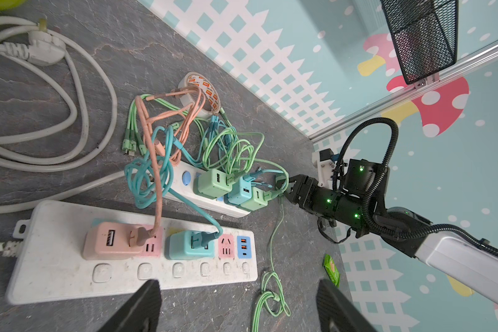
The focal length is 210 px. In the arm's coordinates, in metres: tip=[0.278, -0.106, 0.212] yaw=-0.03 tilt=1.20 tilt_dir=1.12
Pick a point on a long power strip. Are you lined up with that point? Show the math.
Long power strip: at (53, 274)
Where the gripper would land if lowered straight down: (95, 301)
Offset right in the picture ≈ -0.047 m
Offset up in the picture ≈ 0.017 m
Picture right, in the arm's axes = (cos(yaw), sin(yaw)) = (cos(-0.03), sin(-0.03)) = (1.000, -0.030)
Picture up, in the arm's axes = (-sin(yaw), cos(yaw)) = (0.030, 1.000)
Move = offset right × picture right + offset up × picture up = -0.047 × (1.000, -0.030) + 0.017 × (0.030, 1.000) = (-0.046, 0.018) m
Target = tip + move = (0.278, -0.106) + (-0.046, 0.018) = (0.232, -0.088) m
Length of the move = √((-0.046)² + 0.018²) = 0.049 m
Lined up (within 0.02 m)? 0.049 ≥ 0.02, so no
